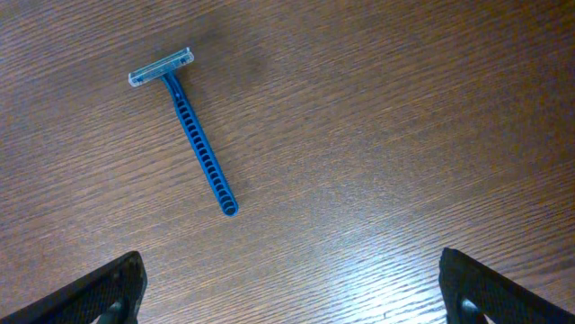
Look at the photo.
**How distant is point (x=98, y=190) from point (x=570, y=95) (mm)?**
354 mm

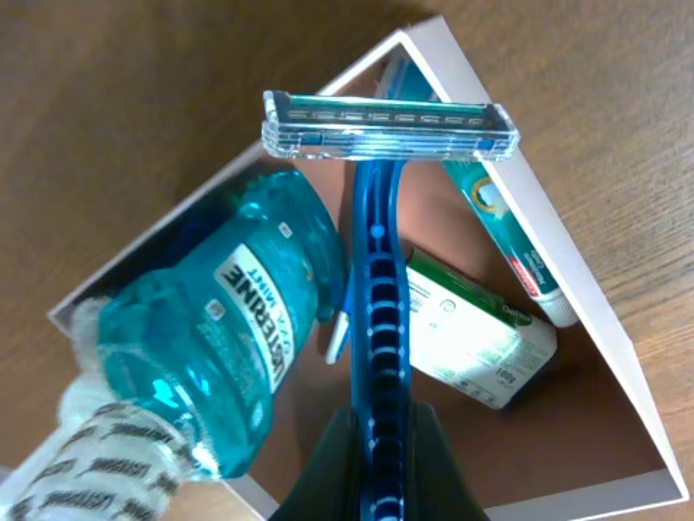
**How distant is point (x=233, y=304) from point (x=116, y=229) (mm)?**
174 mm

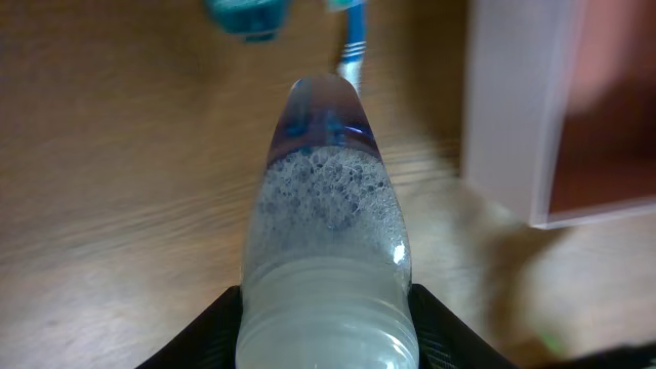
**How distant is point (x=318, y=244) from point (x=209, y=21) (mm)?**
215 mm

